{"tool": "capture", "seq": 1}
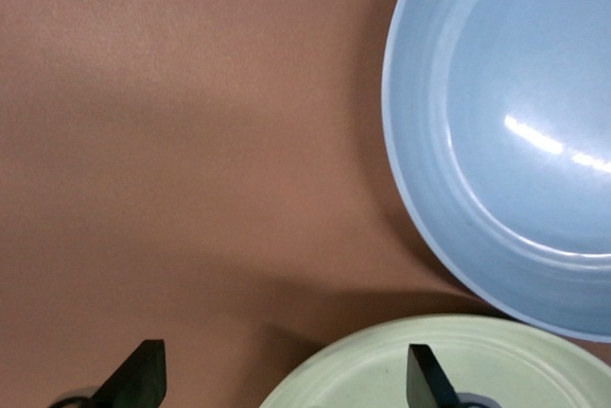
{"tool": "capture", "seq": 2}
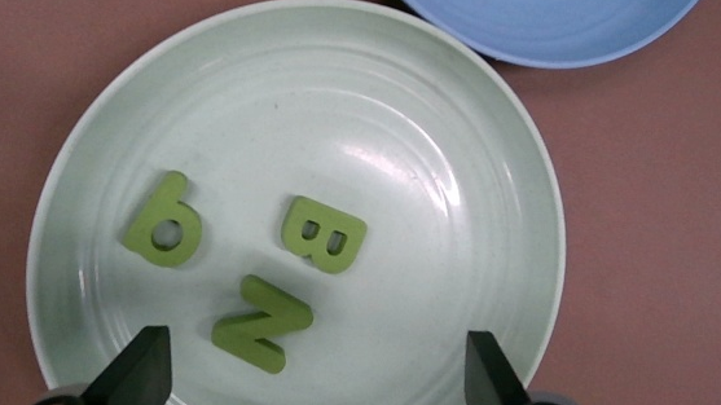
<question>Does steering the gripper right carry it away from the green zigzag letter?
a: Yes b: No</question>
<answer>a: Yes</answer>
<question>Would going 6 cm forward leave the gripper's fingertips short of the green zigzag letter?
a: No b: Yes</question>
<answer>a: No</answer>
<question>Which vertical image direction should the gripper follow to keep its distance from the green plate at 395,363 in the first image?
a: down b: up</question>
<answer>b: up</answer>
